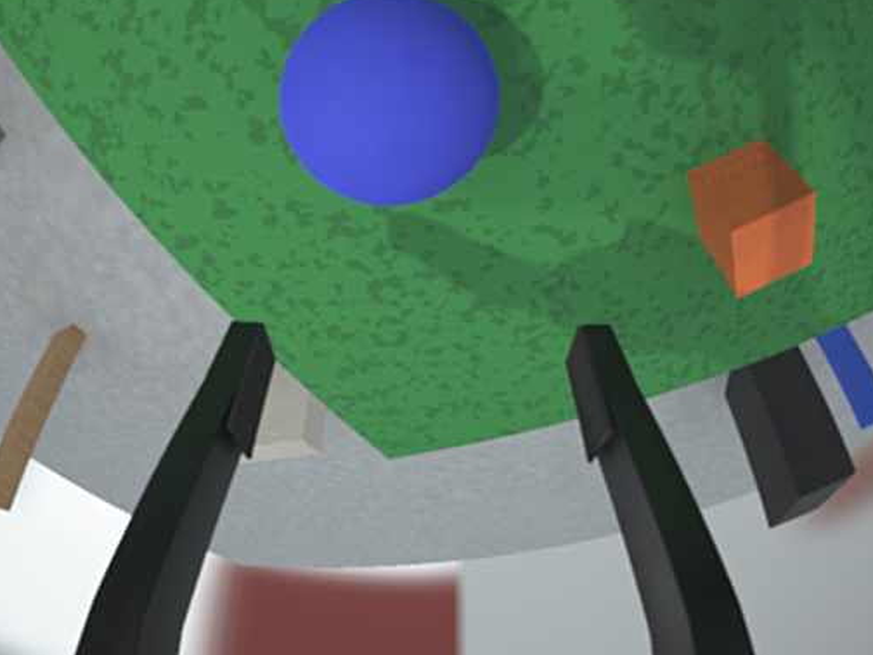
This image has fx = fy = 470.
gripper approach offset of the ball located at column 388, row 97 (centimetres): 1.7
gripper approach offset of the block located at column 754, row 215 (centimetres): 4.2
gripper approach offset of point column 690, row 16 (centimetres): 8.1
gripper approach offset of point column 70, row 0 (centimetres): 8.0
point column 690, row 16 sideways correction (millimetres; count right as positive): 101
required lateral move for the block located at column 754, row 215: right
